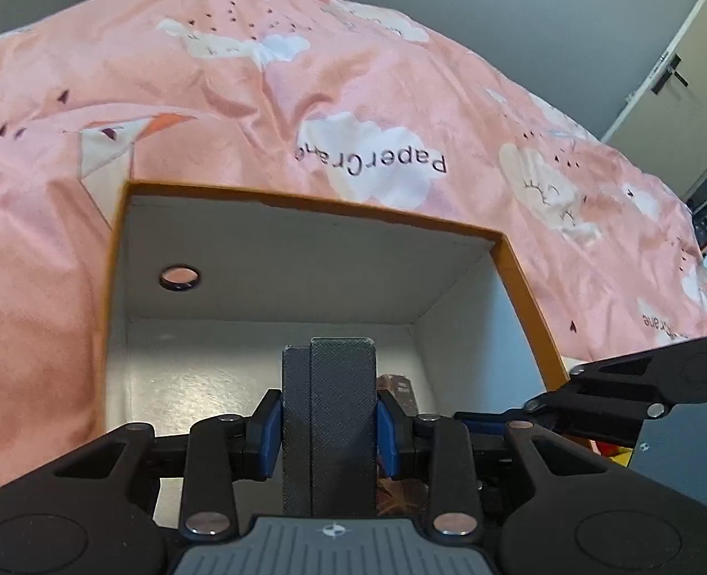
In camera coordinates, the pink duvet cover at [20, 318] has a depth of 15.5 cm.
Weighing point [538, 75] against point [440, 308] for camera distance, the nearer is point [440, 308].
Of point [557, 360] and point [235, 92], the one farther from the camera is point [235, 92].
